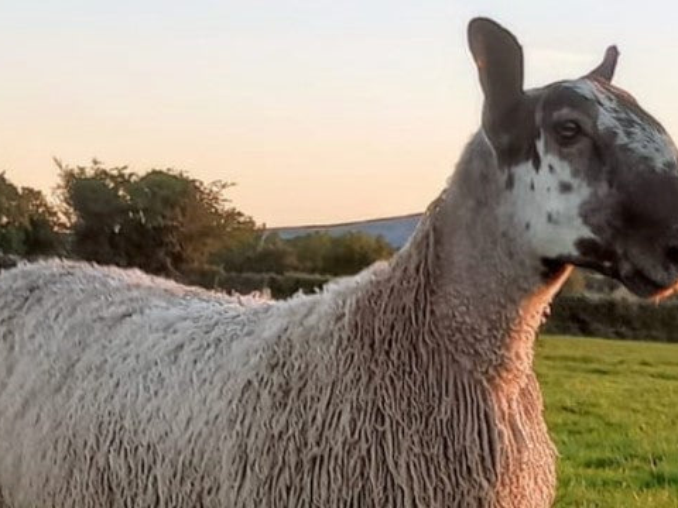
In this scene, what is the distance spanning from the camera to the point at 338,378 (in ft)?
13.3

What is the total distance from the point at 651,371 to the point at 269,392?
1737 cm

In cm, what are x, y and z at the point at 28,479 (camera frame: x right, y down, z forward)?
(-120, 87, 498)

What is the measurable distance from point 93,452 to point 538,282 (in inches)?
70.5

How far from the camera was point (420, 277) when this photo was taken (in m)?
4.08

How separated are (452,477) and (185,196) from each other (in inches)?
391

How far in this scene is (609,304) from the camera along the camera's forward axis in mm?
20630

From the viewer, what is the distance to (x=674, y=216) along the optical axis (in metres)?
3.51

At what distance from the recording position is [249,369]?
425 centimetres

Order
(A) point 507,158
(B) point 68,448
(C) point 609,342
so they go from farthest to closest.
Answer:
(C) point 609,342 → (B) point 68,448 → (A) point 507,158

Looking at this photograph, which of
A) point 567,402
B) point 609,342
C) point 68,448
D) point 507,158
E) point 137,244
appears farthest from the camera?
point 609,342

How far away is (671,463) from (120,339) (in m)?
7.01

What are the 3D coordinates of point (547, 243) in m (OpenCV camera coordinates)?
(0.60, -0.03, 3.74)

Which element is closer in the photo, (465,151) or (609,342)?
(465,151)

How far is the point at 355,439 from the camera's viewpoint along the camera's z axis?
3957mm

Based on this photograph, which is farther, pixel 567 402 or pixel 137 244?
pixel 567 402

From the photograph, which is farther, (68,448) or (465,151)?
(68,448)

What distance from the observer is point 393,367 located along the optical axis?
4.03 metres

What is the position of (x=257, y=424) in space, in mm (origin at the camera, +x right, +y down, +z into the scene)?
(-258, 541, 4107)

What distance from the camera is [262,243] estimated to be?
10.8m

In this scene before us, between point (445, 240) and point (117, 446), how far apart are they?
1.43 meters

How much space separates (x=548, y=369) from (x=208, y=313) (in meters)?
15.2

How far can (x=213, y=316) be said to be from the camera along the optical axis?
15.6 ft
